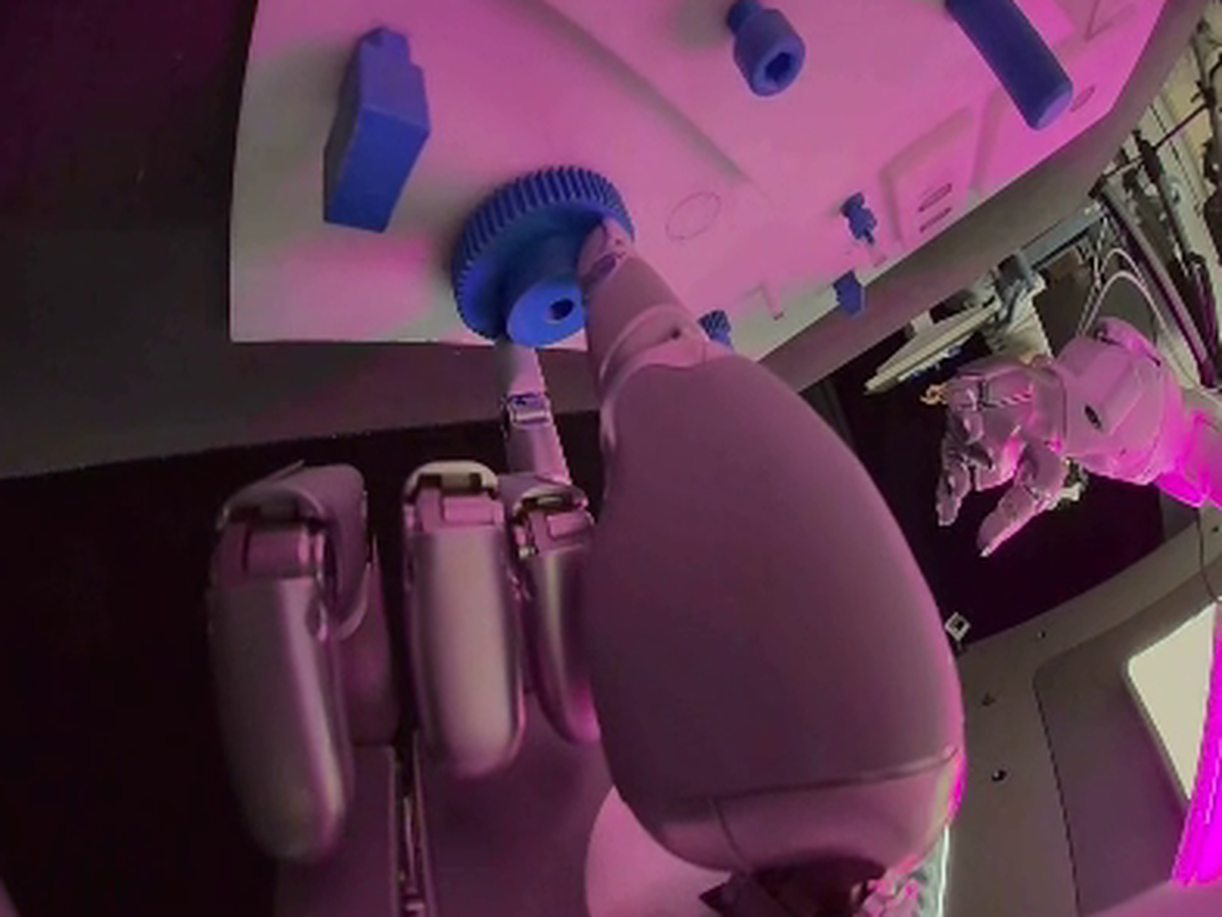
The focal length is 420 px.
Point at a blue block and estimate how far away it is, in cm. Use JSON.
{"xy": [374, 122], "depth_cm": 5.1}
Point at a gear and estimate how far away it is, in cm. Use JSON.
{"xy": [536, 253], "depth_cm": 11.1}
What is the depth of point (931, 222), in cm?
22.8
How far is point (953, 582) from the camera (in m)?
2.060
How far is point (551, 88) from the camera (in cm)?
8.5
